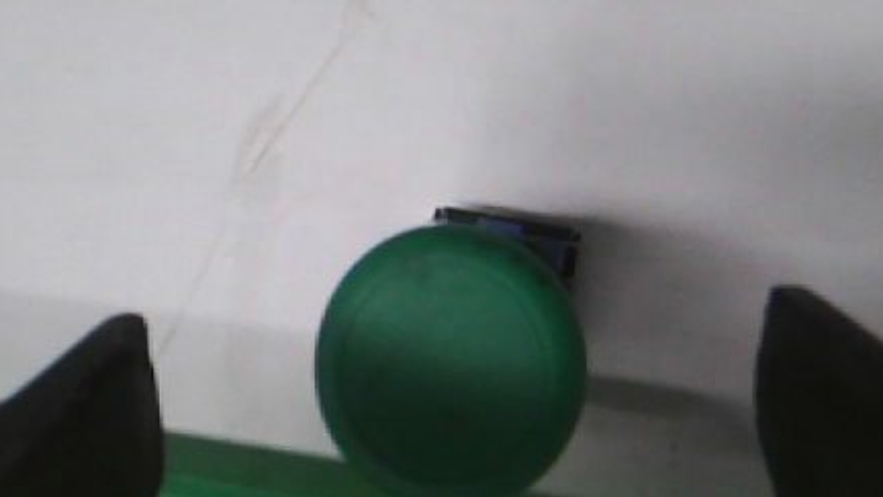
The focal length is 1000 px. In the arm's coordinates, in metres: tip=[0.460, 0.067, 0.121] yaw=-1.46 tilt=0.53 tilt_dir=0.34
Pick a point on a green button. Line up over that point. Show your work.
Green button: pixel (450, 350)
Spot straight below the gripper: (496, 359)
Offset right in the image ≈ -0.007 m
Offset up in the image ≈ 0.001 m
Image right, in the arm's axes = (cos(yaw), sin(yaw)) = (cos(-1.46), sin(-1.46)) = (0.111, -0.994)
Image up, in the arm's axes = (-sin(yaw), cos(yaw)) = (0.994, 0.111)
Move = offset right × image right + offset up × image up = -0.007 × (0.111, -0.994) + 0.001 × (0.994, 0.111) = (0.000, 0.007) m
Target = tip + move = (0.460, 0.067) + (0.000, 0.007) = (0.460, 0.074) m
Distance to move = √(0.000² + 0.007²) = 0.007 m
Lined up before moving (within 0.02 m)? 0.007 < 0.02, so yes
